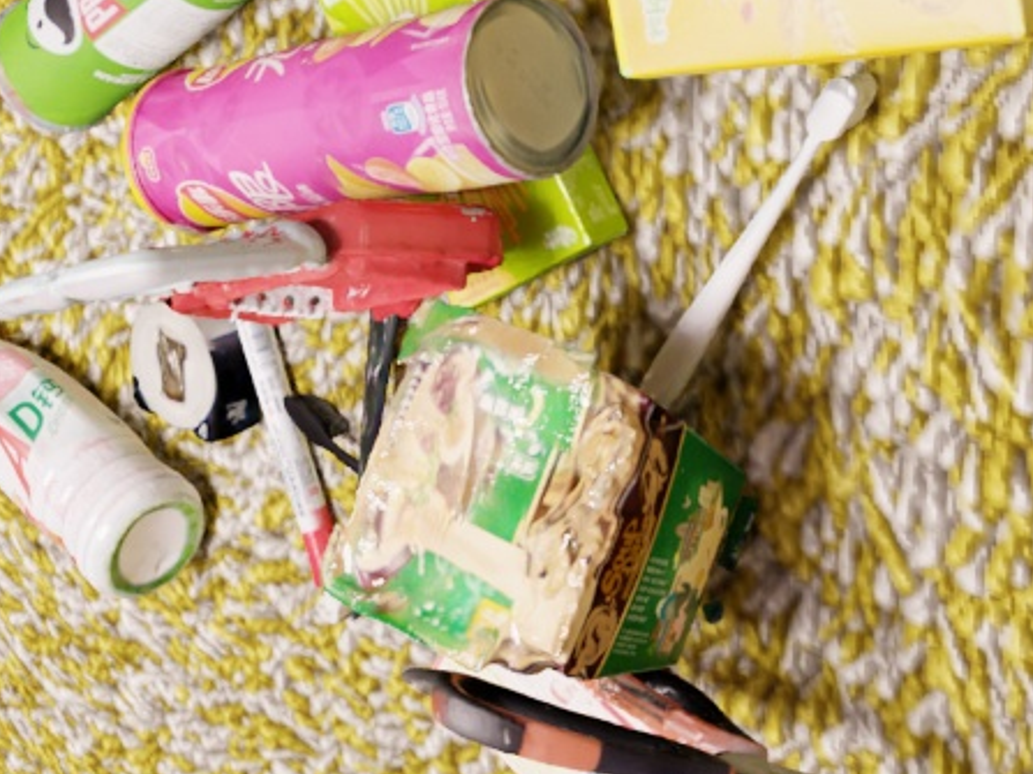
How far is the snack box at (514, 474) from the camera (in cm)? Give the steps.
Endpoints: (378, 441), (707, 595)
Physical span ≈ 13.5 cm
Apparent span = √((707 - 378)² + (595 - 441)²) = 363 px
Focal length ≈ 2120 px
Distance from the camera = focal length × physical span / apparent span = 2120 × 13.5 / 363 = 78.8 cm
